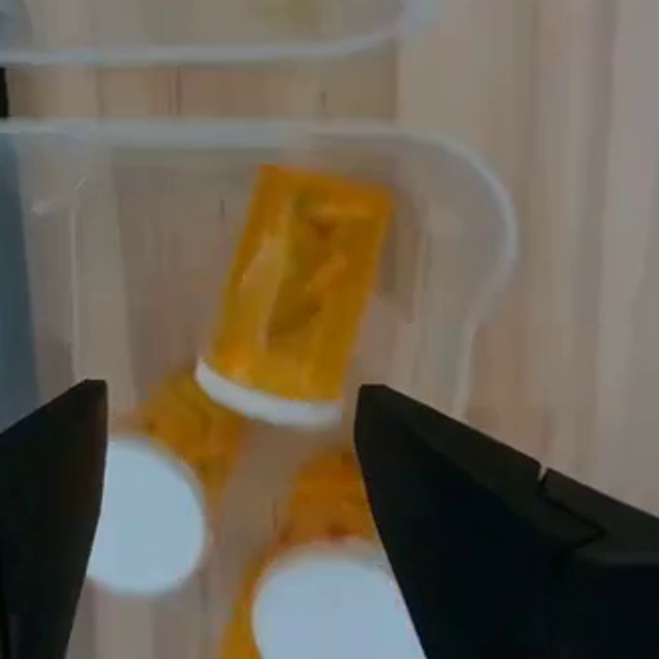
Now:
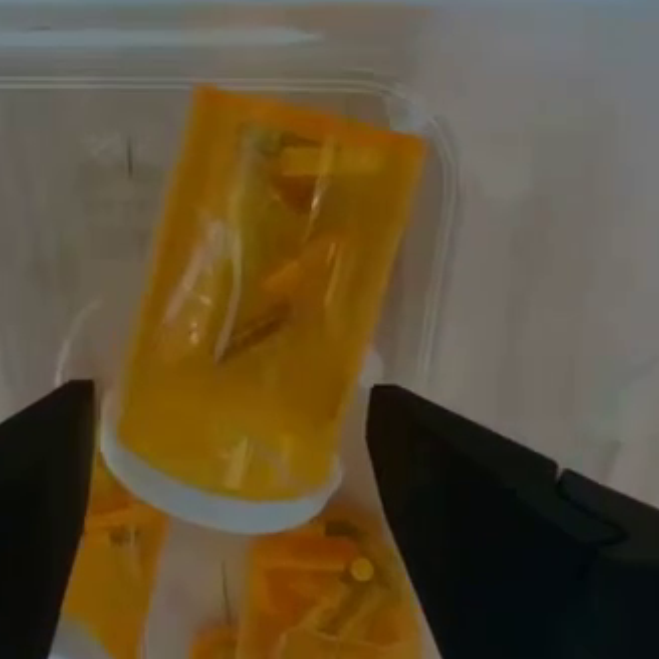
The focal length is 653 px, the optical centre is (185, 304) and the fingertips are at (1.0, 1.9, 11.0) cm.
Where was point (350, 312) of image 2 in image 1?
[351, 295]
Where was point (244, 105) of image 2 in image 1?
[290, 176]
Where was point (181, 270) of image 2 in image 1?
[250, 265]
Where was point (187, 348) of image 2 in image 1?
[254, 314]
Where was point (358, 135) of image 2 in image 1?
[359, 195]
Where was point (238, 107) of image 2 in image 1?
[286, 177]
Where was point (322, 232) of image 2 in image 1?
[335, 251]
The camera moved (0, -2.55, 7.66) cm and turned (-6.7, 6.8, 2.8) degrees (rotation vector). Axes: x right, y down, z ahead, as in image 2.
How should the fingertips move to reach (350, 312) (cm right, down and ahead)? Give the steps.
Match in image 1: (351, 295)
Lens distortion: small
Corrected for the turn = (351, 295) rotated by (6.7, -6.8, -2.8) degrees = (269, 213)
Parallax in y = 213 − 312 = -99 px
Pixels from centre = 213 − 304 = -91 px
Depth = (focal length × move down − pixels from centre × move ahead) ÷ parallax = (653 × (-2.55) − (-91) × 7.66) ÷ (-99) = (-1665.15 − (-697.06)) ÷ (-99) = -968.09 ÷ (-99) = 9.8 cm
Right of the camera = (x − centre x) × depth ÷ focal length = (350 − 185) × 9.8 ÷ 653 = 2.5 cm
Down from the camera = (y − centre y) × depth ÷ focal length = (312 − 304) × 9.8 ÷ 653 = 0.1 cm
From the fingertips = (right, down, depth) − fingertips = (2.5, 0.1, 9.8) − (1.0, 1.9, 11.0) = (1.5, -1.8, -1.2) cm
Between the fingers? no
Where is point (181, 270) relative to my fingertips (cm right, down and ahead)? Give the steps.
Match in image 1: (250, 265)
Lens distortion: small
Corrected for the turn = (250, 265) rotated by (6.7, -6.8, -2.8) degrees = (169, 186)
Parallax in y = 186 − 270 = -84 px
Pixels from centre = 186 − 304 = -118 px
Depth = (focal length × move down − pixels from centre × move ahead) ÷ parallax = (653 × (-2.55) − (-118) × 7.66) ÷ (-84) = (-1665.15 − (-903.88)) ÷ (-84) = -761.27 ÷ (-84) = 9.1 cm
Right of the camera = (x − centre x) × depth ÷ focal length = (181 − 185) × 9.1 ÷ 653 = -0.1 cm
Down from the camera = (y − centre y) × depth ÷ focal length = (270 − 304) × 9.1 ÷ 653 = -0.5 cm
From the fingertips = (right, down, depth) − fingertips = (-0.1, -0.5, 9.1) − (1.0, 1.9, 11.0) = (-1.1, -2.4, -1.9) cm
Between the fingers? no
